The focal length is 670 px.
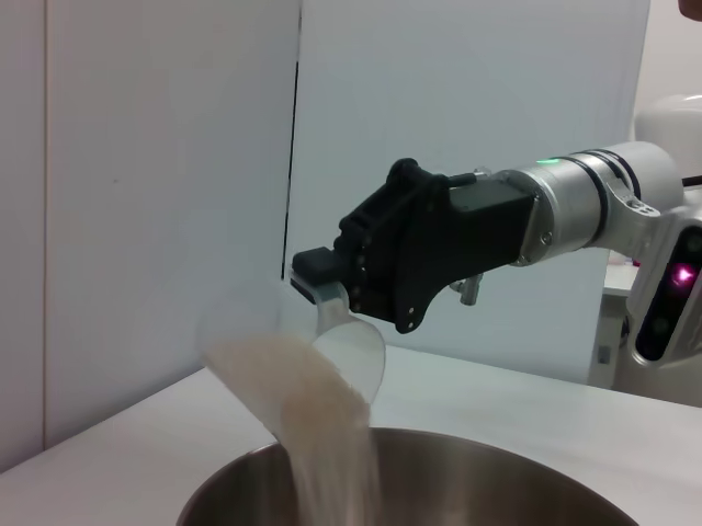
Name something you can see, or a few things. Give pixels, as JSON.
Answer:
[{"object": "tilted cup", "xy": [349, 349]}]

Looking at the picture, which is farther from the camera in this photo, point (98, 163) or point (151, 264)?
point (151, 264)

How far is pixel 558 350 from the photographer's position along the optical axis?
2.678 feet

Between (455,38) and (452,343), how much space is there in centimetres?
37.4

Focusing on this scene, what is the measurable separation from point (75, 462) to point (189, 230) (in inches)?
10.11

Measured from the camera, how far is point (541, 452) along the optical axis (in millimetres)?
606

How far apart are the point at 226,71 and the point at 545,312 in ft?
1.525

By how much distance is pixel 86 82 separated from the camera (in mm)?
528

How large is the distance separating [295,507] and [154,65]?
0.414 m

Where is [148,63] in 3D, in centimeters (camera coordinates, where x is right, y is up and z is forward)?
(-17.1, 17.9, 59.2)

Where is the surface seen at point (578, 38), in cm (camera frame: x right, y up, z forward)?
(26.1, 25.3, 75.1)

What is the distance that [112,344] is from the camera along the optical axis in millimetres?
603

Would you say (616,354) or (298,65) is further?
(616,354)

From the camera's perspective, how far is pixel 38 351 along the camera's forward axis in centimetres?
52.4

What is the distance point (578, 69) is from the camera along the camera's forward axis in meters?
0.756

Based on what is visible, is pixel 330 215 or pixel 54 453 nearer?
pixel 54 453

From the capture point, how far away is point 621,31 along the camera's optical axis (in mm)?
737

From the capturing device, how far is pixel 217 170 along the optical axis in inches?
28.38
